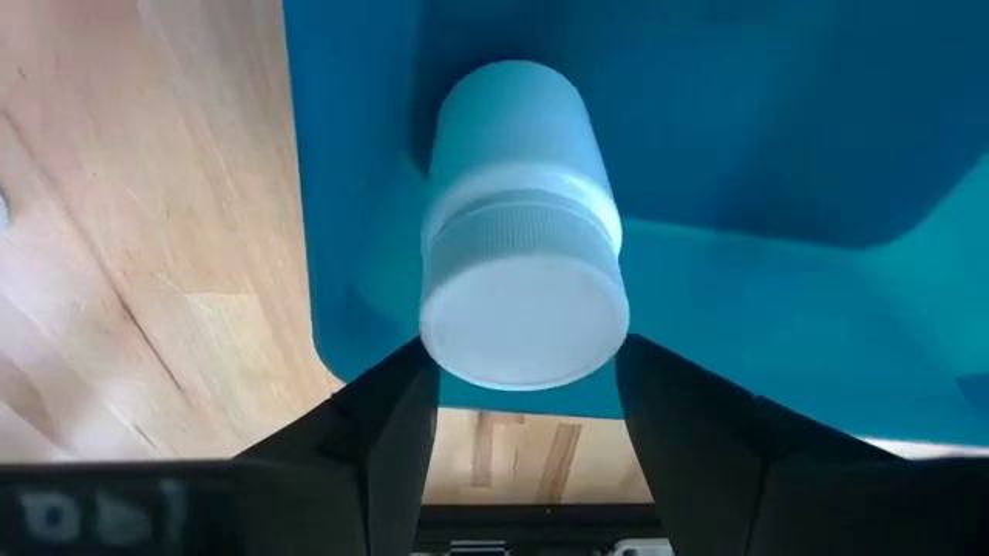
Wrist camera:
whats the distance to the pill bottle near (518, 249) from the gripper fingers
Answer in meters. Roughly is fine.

Approximately 0.04 m.

